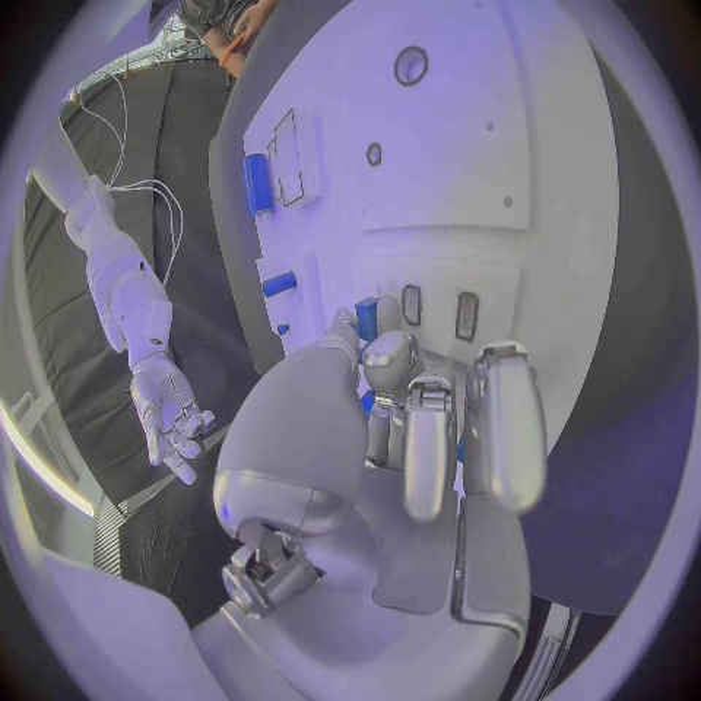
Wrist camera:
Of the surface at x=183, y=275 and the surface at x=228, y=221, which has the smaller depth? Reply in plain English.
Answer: Closer: the surface at x=228, y=221
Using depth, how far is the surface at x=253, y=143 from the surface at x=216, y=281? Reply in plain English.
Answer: approx 875 mm
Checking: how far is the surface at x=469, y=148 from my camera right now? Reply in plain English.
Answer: 67 mm, roughly.
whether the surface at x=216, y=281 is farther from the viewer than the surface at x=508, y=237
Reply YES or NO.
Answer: YES
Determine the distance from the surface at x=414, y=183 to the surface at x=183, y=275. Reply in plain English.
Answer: 1098 mm
